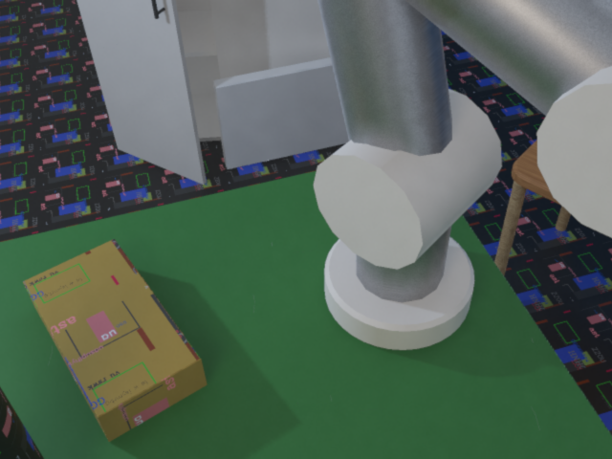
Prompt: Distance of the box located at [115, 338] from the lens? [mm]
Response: 598 mm

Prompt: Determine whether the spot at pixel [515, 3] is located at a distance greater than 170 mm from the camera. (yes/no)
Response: yes

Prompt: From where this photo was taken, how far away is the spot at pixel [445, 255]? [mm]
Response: 616 mm

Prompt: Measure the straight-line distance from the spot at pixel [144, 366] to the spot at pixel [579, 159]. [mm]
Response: 366 mm

